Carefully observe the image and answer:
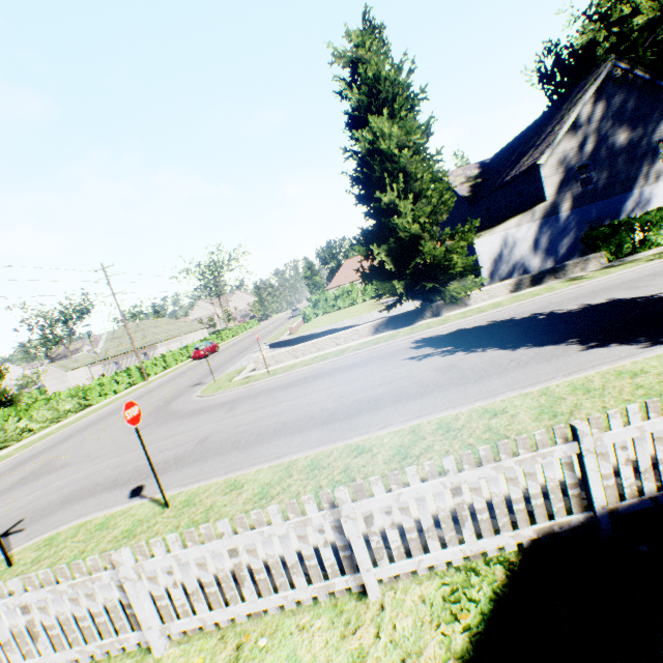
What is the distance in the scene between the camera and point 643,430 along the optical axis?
3330mm

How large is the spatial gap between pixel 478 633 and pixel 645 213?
2373 centimetres

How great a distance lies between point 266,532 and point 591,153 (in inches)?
1078

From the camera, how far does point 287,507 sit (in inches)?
139

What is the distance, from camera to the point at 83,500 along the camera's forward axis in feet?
28.2

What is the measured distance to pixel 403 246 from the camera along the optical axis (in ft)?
60.7

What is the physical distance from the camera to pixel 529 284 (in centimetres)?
1823

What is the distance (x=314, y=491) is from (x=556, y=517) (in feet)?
11.6

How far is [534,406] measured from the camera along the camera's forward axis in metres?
6.20

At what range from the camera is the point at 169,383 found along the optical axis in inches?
1034

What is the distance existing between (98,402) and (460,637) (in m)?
33.3

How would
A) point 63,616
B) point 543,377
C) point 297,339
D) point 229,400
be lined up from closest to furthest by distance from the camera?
point 63,616, point 543,377, point 229,400, point 297,339

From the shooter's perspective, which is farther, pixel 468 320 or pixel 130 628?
pixel 468 320

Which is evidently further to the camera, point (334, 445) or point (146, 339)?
point (146, 339)

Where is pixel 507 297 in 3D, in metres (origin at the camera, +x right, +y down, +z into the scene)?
(9.28, -1.78, 17.52)

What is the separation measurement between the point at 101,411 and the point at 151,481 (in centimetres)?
1823

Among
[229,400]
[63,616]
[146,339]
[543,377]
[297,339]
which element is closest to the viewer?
[63,616]

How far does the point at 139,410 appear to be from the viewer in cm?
666

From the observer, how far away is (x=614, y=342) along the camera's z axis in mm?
8148

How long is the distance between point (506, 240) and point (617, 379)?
57.8 feet

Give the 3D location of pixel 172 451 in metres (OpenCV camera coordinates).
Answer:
(-4.95, 3.72, 10.31)

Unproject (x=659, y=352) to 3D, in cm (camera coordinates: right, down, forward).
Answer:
(666, 43, 673)

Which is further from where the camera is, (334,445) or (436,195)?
(436,195)
